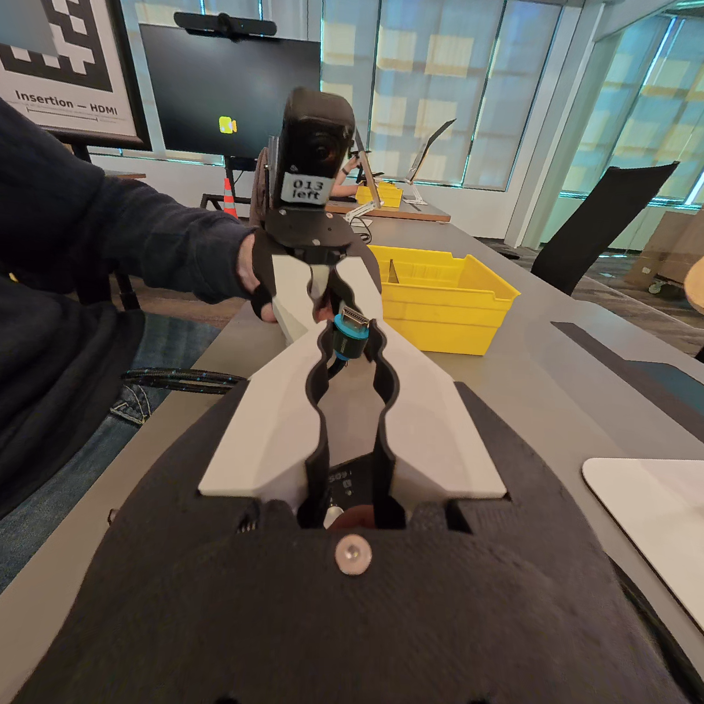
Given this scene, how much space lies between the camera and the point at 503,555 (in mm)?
50

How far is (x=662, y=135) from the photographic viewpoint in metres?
4.008

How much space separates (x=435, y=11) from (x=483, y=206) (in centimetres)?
239.7

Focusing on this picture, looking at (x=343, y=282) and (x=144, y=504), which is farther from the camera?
(x=343, y=282)

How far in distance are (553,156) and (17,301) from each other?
5639 mm

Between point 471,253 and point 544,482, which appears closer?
point 544,482

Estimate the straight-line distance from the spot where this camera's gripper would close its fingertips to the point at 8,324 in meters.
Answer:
0.301

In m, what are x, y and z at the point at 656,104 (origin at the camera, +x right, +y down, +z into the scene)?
(3.966, -3.221, 3.847)

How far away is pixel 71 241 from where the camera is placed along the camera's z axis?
1.066ft

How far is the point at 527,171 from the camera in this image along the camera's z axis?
445.2 centimetres

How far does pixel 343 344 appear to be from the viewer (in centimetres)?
14.5

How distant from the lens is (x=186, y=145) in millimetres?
3126

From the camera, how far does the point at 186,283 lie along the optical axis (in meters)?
0.339

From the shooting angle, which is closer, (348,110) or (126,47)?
(348,110)

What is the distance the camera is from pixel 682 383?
417 millimetres

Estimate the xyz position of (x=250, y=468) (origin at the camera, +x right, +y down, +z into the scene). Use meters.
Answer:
(-0.023, 0.027, 0.067)

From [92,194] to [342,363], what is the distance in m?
0.352

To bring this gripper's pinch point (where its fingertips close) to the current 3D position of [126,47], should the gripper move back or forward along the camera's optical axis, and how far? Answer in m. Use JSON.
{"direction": "forward", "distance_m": 0.417}

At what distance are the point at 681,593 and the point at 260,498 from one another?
293 millimetres

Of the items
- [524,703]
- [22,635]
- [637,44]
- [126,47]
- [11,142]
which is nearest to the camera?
[524,703]

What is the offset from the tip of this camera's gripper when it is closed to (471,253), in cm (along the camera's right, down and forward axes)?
(43.0, -34.1, 91.0)

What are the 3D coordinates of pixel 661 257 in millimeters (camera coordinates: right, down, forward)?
(3228, -984, 3079)

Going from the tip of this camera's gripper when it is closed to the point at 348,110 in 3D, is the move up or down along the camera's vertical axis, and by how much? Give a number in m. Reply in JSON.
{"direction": "up", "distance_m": 0.138}

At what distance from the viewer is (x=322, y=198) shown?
245 millimetres

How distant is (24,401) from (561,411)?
1.704 feet

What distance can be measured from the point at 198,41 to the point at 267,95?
0.696m

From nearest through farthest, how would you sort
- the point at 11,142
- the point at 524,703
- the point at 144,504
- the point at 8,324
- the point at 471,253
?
the point at 524,703
the point at 144,504
the point at 8,324
the point at 11,142
the point at 471,253
